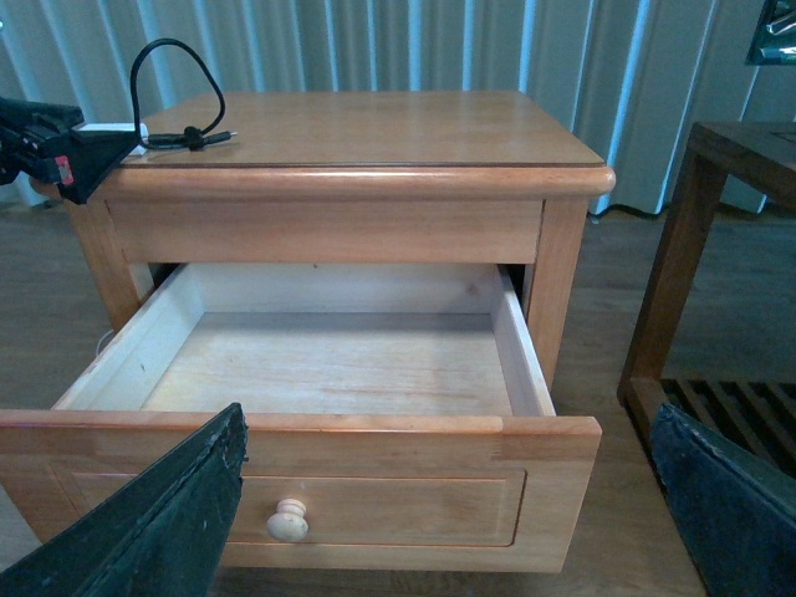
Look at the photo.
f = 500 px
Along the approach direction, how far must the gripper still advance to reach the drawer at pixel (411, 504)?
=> About 13.2cm.
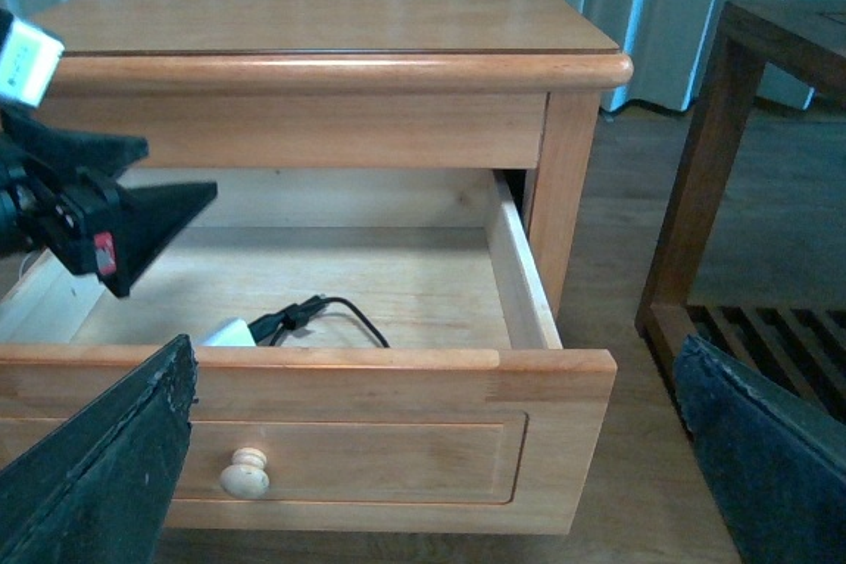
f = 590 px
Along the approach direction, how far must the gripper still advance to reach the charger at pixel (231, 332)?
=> About 20.1cm.
